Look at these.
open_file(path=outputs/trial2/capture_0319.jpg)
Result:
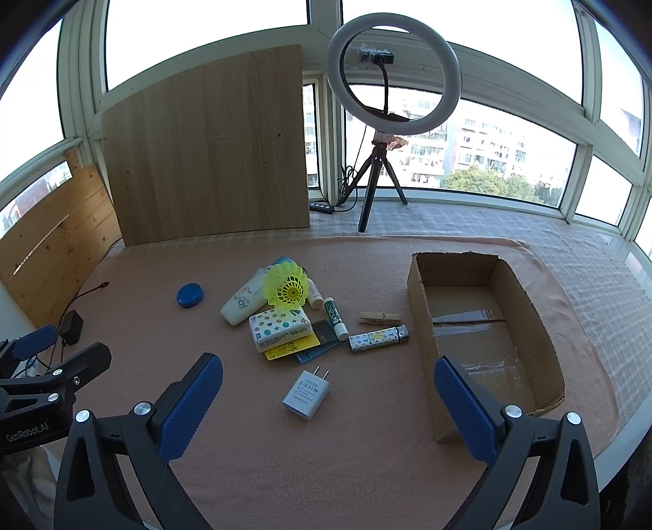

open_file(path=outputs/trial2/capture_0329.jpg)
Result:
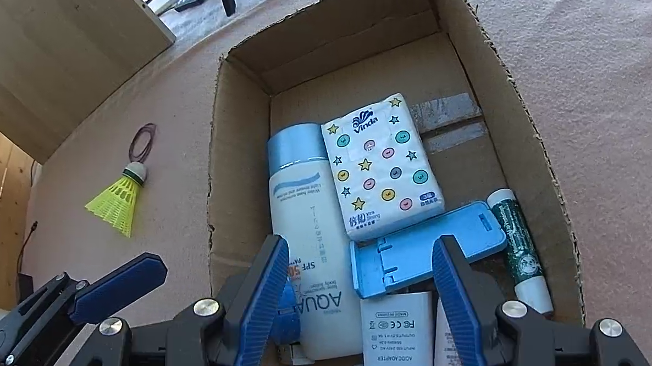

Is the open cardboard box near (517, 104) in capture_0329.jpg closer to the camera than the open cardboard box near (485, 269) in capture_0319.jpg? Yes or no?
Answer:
Yes
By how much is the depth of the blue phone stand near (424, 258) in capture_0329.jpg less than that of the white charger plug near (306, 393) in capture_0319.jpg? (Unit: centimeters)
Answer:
8.7
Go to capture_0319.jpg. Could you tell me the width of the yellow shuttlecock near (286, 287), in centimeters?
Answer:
6.1
